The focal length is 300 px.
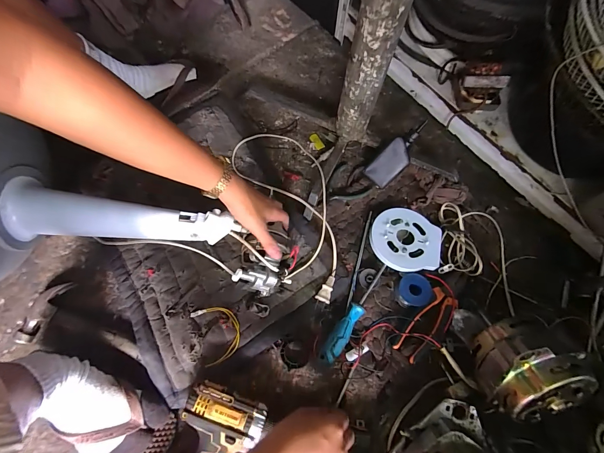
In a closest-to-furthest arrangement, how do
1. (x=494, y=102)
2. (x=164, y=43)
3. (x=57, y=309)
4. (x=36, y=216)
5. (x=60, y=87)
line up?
(x=60, y=87), (x=36, y=216), (x=57, y=309), (x=494, y=102), (x=164, y=43)

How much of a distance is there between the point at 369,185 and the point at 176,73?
0.450 m

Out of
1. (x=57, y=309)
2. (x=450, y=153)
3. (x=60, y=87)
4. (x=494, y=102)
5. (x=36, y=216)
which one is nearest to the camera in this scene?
(x=60, y=87)

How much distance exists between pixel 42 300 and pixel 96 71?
0.434 m

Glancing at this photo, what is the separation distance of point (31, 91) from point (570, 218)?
0.756 meters

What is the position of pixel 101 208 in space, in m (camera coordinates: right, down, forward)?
(-0.298, -0.026, 0.448)

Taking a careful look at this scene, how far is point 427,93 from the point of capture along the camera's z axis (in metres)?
0.613

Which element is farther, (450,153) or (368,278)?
(450,153)

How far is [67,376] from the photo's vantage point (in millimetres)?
399

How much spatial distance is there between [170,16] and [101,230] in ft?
1.902

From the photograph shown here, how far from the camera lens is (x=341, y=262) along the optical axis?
536 mm

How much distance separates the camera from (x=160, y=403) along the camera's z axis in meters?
0.452

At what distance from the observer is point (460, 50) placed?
55.9cm

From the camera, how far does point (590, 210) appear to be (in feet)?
1.582

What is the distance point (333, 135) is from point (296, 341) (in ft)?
1.298

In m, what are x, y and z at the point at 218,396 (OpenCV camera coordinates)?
(-0.120, 0.243, 0.429)

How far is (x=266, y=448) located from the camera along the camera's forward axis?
0.338 meters

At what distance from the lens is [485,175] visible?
0.612 metres

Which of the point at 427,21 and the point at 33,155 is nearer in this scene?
the point at 33,155

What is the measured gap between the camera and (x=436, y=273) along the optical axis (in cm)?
53.2

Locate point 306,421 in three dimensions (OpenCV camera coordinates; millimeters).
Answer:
(6, 244, 376)

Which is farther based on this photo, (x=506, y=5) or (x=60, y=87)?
(x=506, y=5)

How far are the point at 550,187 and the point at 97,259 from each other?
0.819 metres
